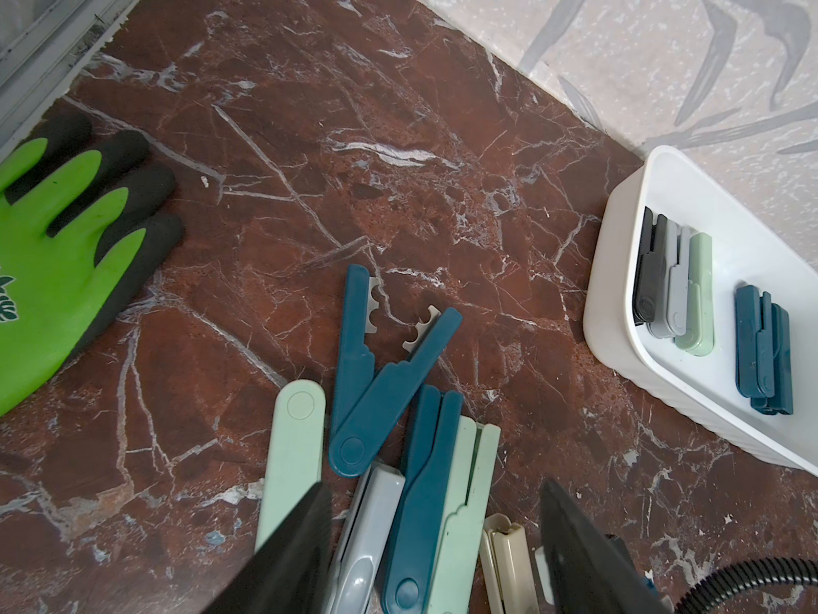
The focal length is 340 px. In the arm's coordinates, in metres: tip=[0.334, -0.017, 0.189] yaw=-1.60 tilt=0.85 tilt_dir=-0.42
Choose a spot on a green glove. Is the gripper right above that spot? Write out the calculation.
Green glove: at (53, 257)
Where the gripper would land: (345, 451)
Error right in the image ≈ -0.171 m
Error up in the image ≈ 0.104 m
Image right, in the arm's axes = (cos(yaw), sin(yaw)) = (cos(-1.60), sin(-1.60)) = (-0.029, -1.000)
Image up, in the arm's axes = (-sin(yaw), cos(yaw)) = (1.000, -0.029)
Move = error right · image right + error up · image up = -0.171 · (-0.029, -1.000) + 0.104 · (1.000, -0.029) = (0.109, 0.168) m
Target = tip + move = (0.334, -0.017) + (0.109, 0.168) = (0.443, 0.151) m
Length of the move = √(0.109² + 0.168²) = 0.200 m
Lined up (within 0.02 m)? 0.200 ≥ 0.02, so no
